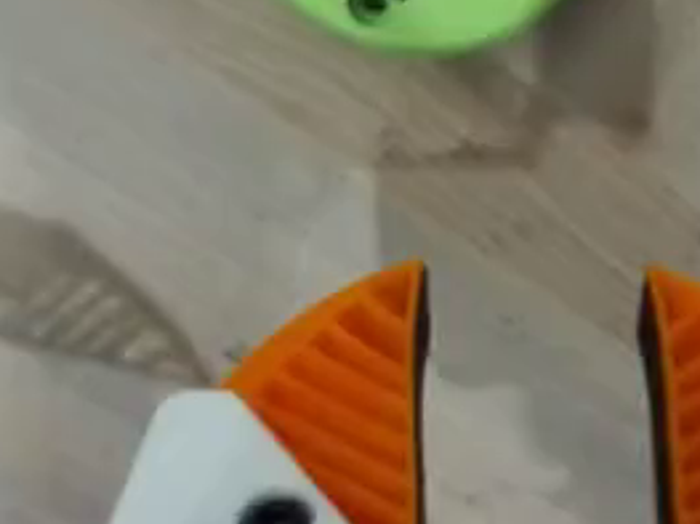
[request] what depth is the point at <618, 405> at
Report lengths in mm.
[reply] Around 284 mm.
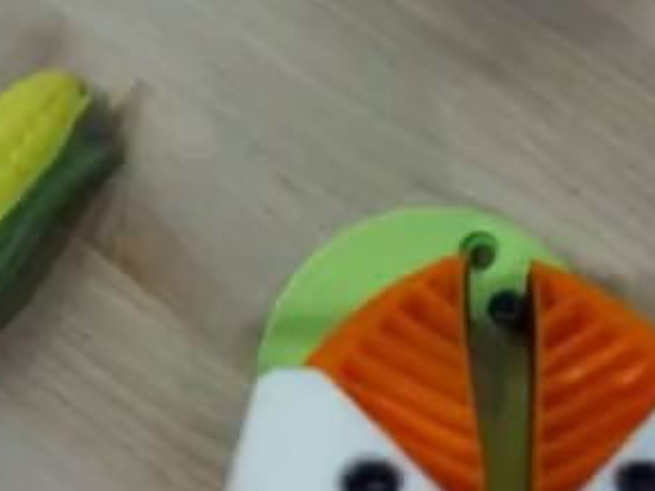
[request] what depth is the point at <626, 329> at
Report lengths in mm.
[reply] Around 168 mm.
